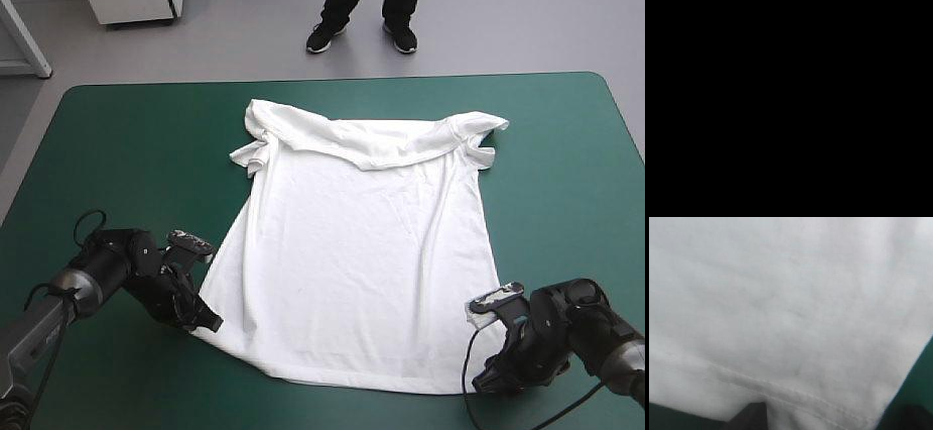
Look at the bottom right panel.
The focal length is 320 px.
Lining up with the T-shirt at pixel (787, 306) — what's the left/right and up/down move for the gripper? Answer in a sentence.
Shift 0.016 m left and 0.047 m up.
